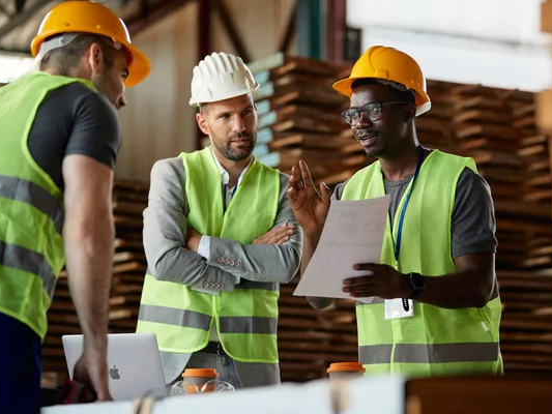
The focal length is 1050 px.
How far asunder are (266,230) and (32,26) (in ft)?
50.8

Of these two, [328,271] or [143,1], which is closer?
[328,271]

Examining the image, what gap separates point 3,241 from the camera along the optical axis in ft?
9.50

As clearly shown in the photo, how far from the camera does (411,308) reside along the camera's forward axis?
4.01m

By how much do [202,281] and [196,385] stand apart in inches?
32.6

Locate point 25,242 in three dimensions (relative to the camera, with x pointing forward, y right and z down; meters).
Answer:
(2.90, -0.69, 0.10)

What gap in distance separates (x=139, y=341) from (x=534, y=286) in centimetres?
568

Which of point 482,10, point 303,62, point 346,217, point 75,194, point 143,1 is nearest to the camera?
point 75,194

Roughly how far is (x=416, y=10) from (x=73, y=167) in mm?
7675

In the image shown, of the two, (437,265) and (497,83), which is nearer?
(437,265)

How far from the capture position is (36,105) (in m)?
2.98

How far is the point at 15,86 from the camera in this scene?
123 inches

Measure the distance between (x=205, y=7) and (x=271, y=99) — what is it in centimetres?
844

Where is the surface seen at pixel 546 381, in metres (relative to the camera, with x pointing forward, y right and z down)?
(1.94, 0.50, 0.32)

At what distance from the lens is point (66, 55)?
10.8 feet

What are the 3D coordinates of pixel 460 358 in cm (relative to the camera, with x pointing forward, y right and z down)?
(400, 70, 58)

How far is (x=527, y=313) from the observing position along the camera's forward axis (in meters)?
8.71

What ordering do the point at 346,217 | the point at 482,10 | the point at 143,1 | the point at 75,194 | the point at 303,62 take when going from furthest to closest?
the point at 143,1 → the point at 482,10 → the point at 303,62 → the point at 346,217 → the point at 75,194

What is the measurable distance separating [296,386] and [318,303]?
212 cm

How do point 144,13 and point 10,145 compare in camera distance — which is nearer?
point 10,145

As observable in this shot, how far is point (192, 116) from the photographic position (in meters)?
15.8

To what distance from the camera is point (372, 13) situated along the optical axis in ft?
33.2

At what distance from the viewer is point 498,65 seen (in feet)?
34.8
